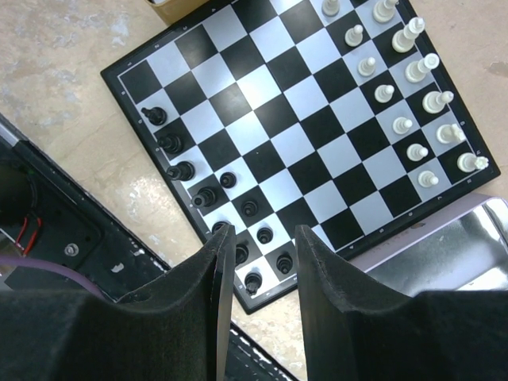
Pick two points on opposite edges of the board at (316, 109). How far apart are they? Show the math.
Physical span ≈ 28.1 cm
Edge pixels: (173, 192), (431, 44)
Span in the image = √((431 − 173)² + (192 − 44)²) = 297 px
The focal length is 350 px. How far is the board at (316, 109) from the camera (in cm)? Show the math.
Distance from the camera = focal length × physical span / span in the image = 350 × 28.1 / 297 = 33.1 cm
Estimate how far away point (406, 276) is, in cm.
35.4
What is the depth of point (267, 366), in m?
0.368
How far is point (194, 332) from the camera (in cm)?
6.5
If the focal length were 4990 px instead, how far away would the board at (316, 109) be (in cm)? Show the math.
Distance from the camera = focal length × physical span / span in the image = 4990 × 28.1 / 297 = 472.1 cm
